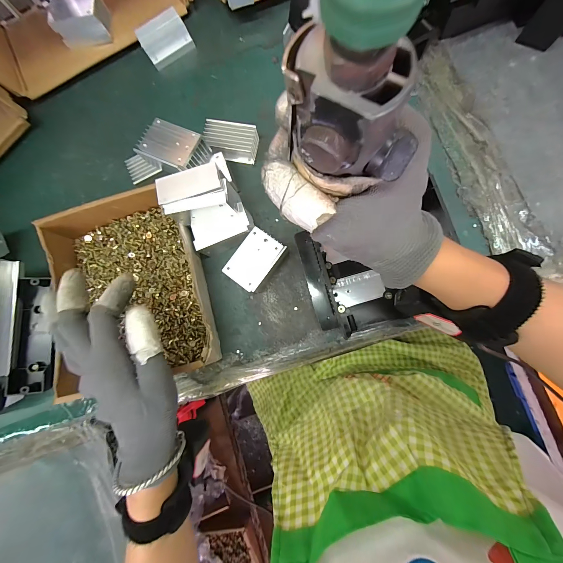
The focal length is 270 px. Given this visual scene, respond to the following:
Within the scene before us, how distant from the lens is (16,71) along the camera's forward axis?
381 mm

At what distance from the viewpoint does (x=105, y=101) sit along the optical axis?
401 mm

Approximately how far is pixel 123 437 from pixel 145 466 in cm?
2.9

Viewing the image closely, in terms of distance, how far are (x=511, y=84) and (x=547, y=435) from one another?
0.779 meters

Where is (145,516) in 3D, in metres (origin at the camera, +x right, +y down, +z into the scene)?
(-0.113, 0.194, 0.235)

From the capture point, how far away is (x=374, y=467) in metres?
0.213

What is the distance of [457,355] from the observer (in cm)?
42.0

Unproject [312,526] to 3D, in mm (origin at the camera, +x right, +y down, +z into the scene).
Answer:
(22, 171, 196)

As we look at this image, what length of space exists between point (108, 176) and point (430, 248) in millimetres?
428

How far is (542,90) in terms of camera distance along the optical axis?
0.322 m

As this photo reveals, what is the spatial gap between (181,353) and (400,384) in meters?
0.262

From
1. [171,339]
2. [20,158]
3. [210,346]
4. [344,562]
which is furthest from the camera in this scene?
[20,158]

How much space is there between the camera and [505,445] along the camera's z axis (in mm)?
219

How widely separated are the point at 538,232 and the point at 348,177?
33.1 cm

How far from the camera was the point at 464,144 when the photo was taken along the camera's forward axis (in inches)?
12.93

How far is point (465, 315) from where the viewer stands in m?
0.188

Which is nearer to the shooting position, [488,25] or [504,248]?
[504,248]

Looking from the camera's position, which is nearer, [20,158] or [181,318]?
[181,318]

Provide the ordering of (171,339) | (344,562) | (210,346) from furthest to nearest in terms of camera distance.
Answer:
(171,339) → (210,346) → (344,562)

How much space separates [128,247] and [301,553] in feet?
1.125

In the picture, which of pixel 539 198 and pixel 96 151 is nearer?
pixel 539 198

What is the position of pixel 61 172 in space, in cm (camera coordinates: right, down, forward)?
(-30.5, -15.2, 38.0)

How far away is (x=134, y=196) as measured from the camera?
334 millimetres
